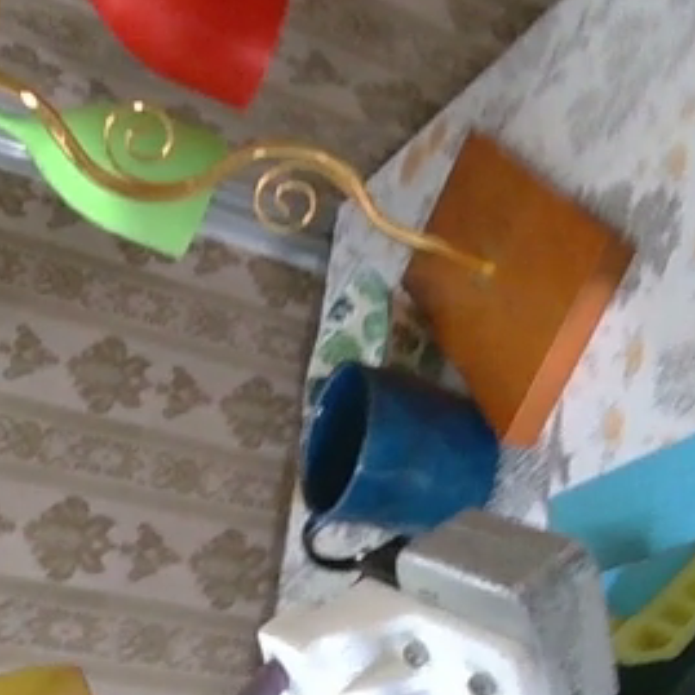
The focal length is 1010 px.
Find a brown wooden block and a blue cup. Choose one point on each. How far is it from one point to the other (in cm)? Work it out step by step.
Brown wooden block: at (512, 331), depth: about 54.9 cm
Blue cup: at (399, 456), depth: about 52.1 cm
Offset across the image: about 8.8 cm
Depth offset = 54.9 - 52.1 = 2.8 cm
Distance = sqrt(offset across the image^2 + depth offset^2) = sqrt(8.8^2 + 2.8^2) = 9.2 cm
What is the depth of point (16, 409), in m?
0.82
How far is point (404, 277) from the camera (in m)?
0.70
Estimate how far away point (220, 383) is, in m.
0.92
